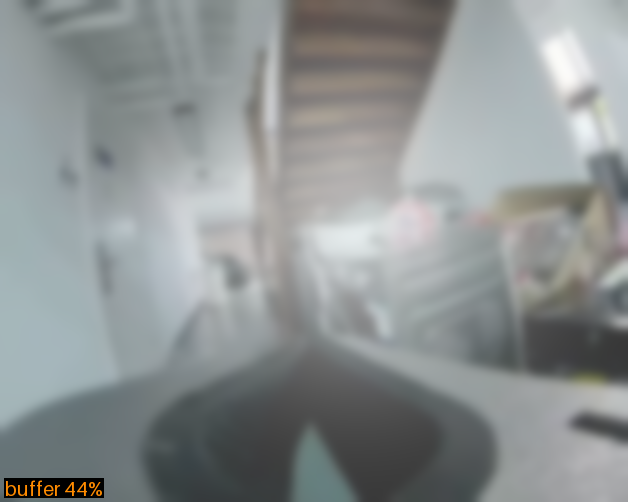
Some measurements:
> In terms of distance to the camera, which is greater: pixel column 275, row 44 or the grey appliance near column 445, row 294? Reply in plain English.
It would be pixel column 275, row 44.
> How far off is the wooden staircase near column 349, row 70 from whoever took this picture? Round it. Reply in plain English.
Its depth is about 1.8 metres.
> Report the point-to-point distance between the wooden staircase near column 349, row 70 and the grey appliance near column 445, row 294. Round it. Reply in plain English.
Close to 1.7 metres.
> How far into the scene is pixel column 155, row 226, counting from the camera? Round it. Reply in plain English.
I'd say 3.1 metres.
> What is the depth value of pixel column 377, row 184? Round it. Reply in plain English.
Pixel column 377, row 184 sits about 2.9 metres away.
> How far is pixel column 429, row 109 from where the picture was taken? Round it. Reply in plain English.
The camera is 2.1 metres from pixel column 429, row 109.
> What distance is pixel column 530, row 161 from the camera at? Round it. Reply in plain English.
Pixel column 530, row 161 sits about 1.6 metres away.
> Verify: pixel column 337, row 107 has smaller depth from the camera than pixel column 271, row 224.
Yes.
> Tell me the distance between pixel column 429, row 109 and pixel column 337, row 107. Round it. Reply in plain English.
0.8 metres or so.
